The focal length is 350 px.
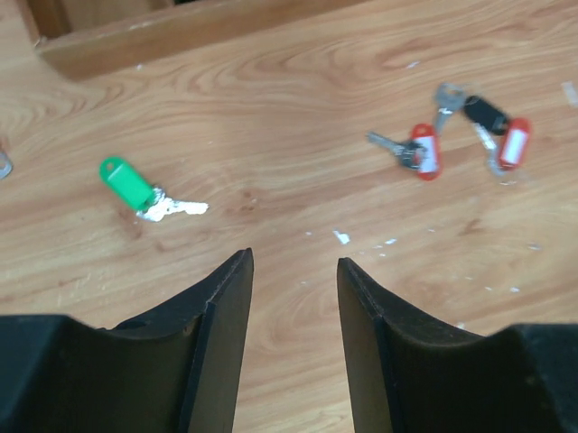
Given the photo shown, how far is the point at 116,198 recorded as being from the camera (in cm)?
26.7

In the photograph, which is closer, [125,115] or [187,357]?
[187,357]

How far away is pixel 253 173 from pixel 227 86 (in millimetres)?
72

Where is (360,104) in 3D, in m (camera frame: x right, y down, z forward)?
(0.055, -0.096, 0.293)

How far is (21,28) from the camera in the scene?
25.7 centimetres

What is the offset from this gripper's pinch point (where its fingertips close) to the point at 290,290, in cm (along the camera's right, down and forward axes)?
(-0.3, 3.8, 13.6)

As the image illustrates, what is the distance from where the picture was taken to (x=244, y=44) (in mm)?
280

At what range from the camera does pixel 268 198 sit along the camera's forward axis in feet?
0.928

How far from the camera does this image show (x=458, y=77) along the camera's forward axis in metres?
0.305

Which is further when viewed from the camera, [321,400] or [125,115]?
[321,400]

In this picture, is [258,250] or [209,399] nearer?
[209,399]

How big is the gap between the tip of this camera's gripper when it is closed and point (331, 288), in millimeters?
149

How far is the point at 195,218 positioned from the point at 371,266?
14.8 cm

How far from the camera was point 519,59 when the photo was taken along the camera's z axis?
12.34 inches

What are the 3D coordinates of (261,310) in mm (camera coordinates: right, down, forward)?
(-27, 73, 282)

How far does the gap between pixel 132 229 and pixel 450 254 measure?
0.262 metres

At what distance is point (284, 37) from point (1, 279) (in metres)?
0.283

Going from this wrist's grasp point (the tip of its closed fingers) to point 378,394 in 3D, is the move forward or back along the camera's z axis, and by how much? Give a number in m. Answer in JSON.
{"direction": "back", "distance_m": 0.076}

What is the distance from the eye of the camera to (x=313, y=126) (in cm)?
28.8

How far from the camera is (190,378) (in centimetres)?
6.7

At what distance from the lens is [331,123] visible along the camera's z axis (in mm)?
290

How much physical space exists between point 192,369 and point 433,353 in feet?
0.151

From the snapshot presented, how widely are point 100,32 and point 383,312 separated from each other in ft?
0.794

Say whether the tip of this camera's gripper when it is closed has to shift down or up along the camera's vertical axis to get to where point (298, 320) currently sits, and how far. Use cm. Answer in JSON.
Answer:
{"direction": "down", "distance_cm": 6.4}

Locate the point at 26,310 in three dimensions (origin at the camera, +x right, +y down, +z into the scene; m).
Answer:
(-0.198, 0.068, 0.258)
